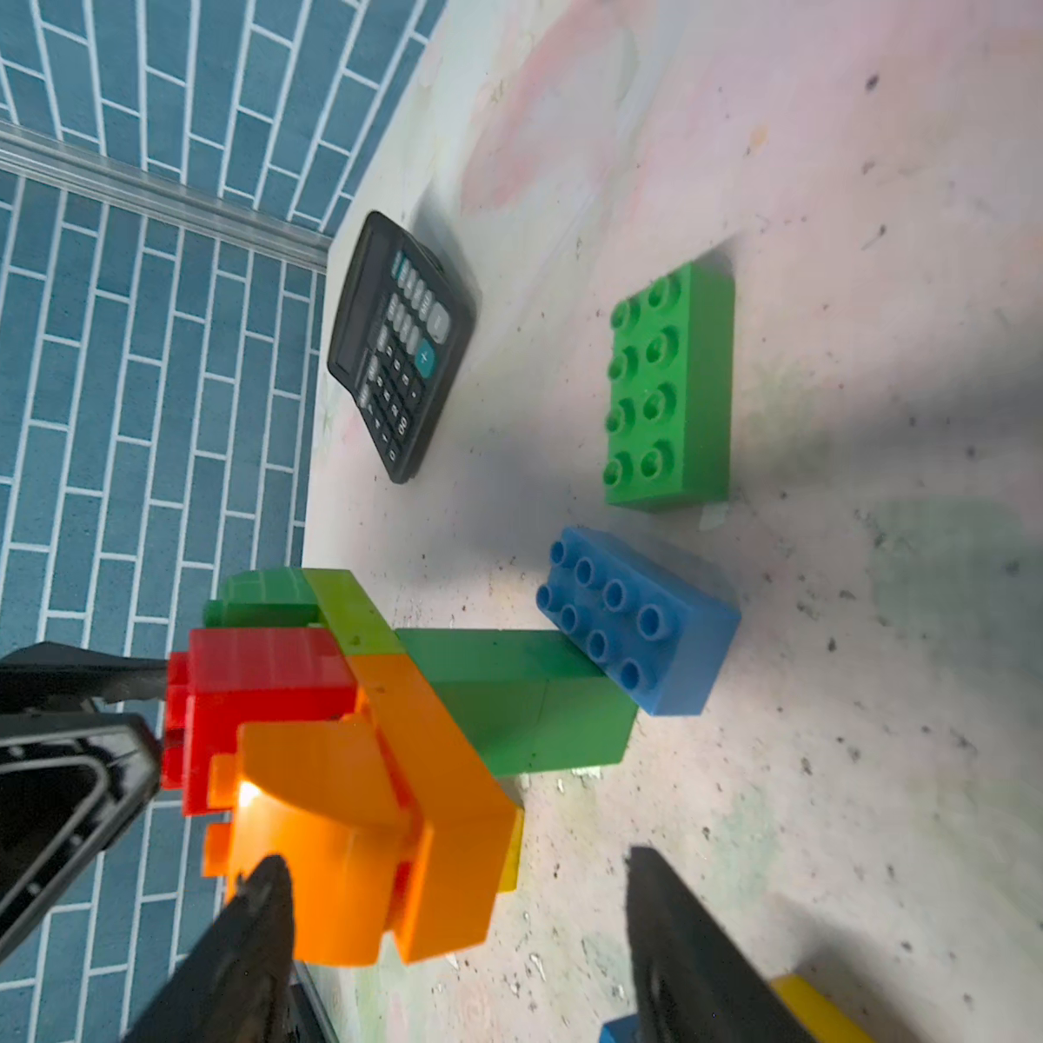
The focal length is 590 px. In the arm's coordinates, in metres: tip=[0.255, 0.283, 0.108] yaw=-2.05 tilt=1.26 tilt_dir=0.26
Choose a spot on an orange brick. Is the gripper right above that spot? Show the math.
Orange brick: pixel (368, 813)
Going straight down, the gripper lands at: (831, 841)
Offset right in the picture: about -0.014 m
Offset up in the picture: about 0.007 m
Picture right, in the arm's axes = (cos(yaw), sin(yaw)) = (cos(-2.05), sin(-2.05)) = (-0.461, -0.887)
Picture up, in the arm's axes = (-sin(yaw), cos(yaw)) = (0.887, -0.461)
Move = offset right * picture right + offset up * picture up = -0.014 * (-0.461, -0.887) + 0.007 * (0.887, -0.461) = (0.013, 0.009) m
Target = tip + move = (0.255, 0.283) + (0.013, 0.009) = (0.268, 0.292) m
Distance to move = sqrt(0.013^2 + 0.009^2) = 0.016 m
Lined up (within 0.02 m)? 0.016 < 0.02, so yes
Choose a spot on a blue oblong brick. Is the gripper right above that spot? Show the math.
Blue oblong brick: pixel (641, 622)
Going straight down, the gripper lands at: (831, 841)
Offset right in the picture: about -0.028 m
Offset up in the picture: about 0.050 m
Picture right, in the arm's axes = (cos(yaw), sin(yaw)) = (cos(-2.05), sin(-2.05)) = (-0.461, -0.887)
Picture up, in the arm's axes = (-sin(yaw), cos(yaw)) = (0.887, -0.461)
Move = offset right * picture right + offset up * picture up = -0.028 * (-0.461, -0.887) + 0.050 * (0.887, -0.461) = (0.057, 0.002) m
Target = tip + move = (0.255, 0.283) + (0.057, 0.002) = (0.312, 0.285) m
Distance to move = sqrt(0.057^2 + 0.002^2) = 0.057 m
Lined up (within 0.02 m)? 0.057 >= 0.02, so no
